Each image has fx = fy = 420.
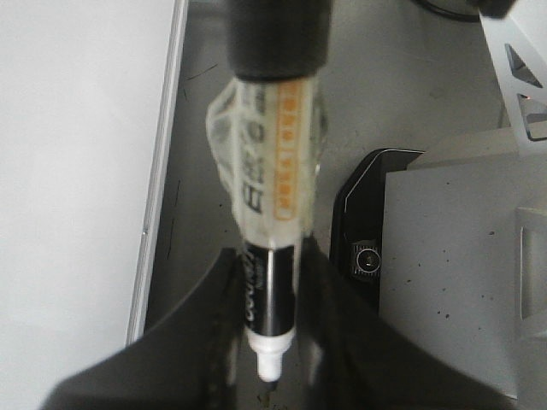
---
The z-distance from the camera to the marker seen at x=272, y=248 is 9.8 cm.
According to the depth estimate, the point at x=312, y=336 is 9.1 cm from the camera.
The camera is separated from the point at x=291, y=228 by 9.7 cm.
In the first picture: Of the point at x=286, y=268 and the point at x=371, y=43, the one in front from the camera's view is the point at x=286, y=268.
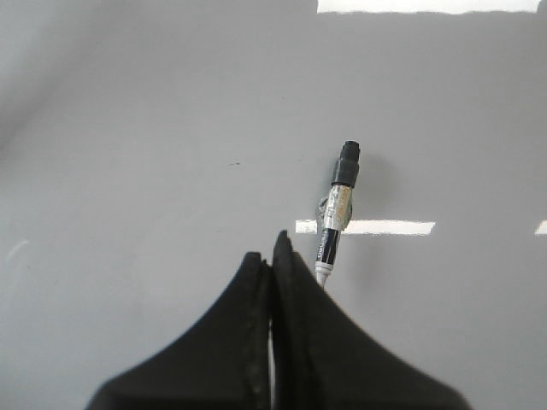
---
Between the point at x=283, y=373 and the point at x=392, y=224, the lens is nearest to the point at x=283, y=373.
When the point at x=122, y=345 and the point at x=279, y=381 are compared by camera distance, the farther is the point at x=122, y=345.
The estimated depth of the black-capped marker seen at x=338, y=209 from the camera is 34.7 cm.
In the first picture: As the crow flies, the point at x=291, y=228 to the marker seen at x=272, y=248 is 0.7 cm.
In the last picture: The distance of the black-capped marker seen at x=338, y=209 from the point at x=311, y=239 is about 4.0 cm.
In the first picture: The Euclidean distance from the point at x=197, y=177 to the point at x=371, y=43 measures 60.1 cm.
